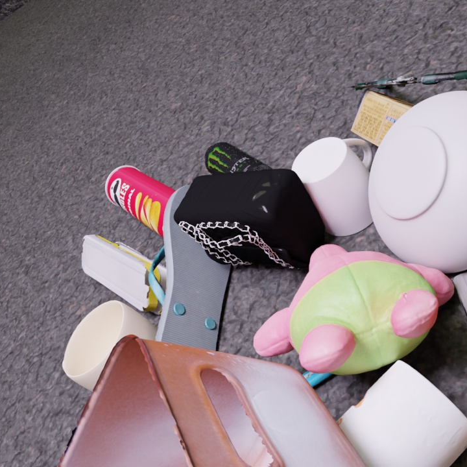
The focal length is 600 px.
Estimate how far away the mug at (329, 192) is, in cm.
68.2
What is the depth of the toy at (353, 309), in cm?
54.8
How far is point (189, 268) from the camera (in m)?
0.695
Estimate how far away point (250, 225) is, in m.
0.617
